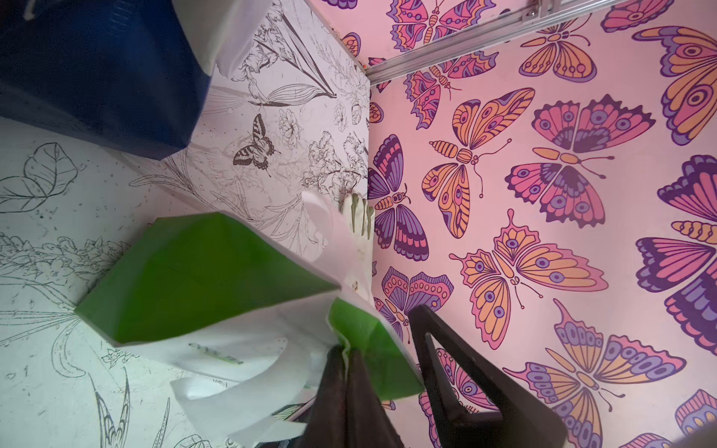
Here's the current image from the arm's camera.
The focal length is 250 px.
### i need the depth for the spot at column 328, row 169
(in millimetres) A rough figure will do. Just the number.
527

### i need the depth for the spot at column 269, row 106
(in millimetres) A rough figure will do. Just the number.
397

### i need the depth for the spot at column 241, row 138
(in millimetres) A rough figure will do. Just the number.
357

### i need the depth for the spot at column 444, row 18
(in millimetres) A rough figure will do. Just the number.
529

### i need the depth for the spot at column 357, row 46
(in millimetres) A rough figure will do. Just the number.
607

